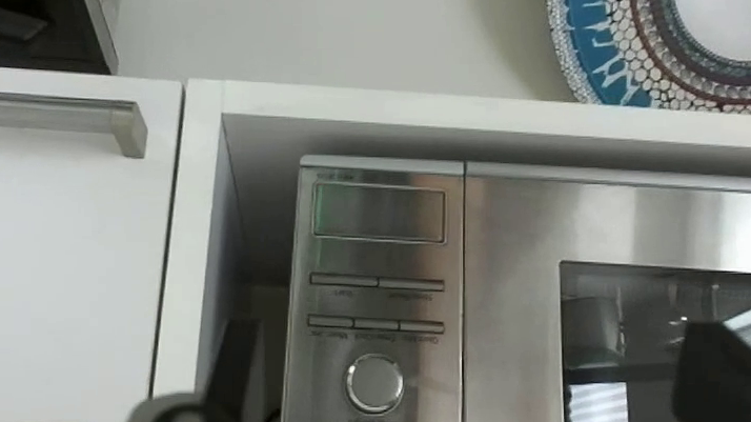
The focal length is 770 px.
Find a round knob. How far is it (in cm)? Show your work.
Pixel: (374, 383)
Opposite edges: (374, 354), (374, 414)
Size in pixels = 414 - 354 = 60 px
Actual size ≈ 2.8 cm
Distance = focal length * actual size / size in pixels = 770 * 2.8 / 60 = 35.9 cm
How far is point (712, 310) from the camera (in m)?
0.395
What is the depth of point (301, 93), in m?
0.399
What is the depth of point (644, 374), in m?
0.384
